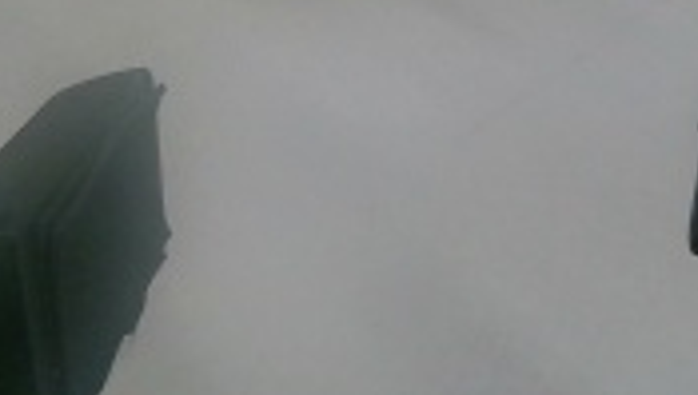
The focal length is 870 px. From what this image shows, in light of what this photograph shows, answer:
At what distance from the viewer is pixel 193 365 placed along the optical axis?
0.527ft

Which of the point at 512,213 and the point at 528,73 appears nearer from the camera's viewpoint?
the point at 512,213

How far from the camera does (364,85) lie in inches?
9.13

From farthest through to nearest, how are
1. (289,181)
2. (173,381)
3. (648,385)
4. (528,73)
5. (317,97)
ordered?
(528,73) → (317,97) → (289,181) → (648,385) → (173,381)

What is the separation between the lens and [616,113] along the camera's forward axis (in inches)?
9.74

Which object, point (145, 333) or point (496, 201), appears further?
point (496, 201)

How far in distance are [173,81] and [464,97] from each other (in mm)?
79

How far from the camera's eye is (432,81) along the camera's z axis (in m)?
0.239

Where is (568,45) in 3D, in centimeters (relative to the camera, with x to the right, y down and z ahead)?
(6.9, -4.8, 26.9)

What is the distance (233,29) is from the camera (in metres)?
0.237

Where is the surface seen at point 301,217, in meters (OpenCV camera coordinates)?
(-0.010, 0.004, 0.193)

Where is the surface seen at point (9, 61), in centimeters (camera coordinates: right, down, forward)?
(-8.2, -3.3, 20.9)

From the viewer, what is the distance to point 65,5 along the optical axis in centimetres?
22.9

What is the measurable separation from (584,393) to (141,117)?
0.392ft

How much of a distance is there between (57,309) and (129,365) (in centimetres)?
9.2

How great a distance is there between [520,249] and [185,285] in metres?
0.076

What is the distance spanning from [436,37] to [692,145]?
3.12 inches

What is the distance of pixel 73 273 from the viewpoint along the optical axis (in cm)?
7.3

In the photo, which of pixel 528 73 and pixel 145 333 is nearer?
pixel 145 333

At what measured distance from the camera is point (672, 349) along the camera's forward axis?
0.614ft

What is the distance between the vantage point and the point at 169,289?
17.1 cm

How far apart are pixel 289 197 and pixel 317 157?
0.016 m

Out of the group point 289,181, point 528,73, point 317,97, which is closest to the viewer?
point 289,181
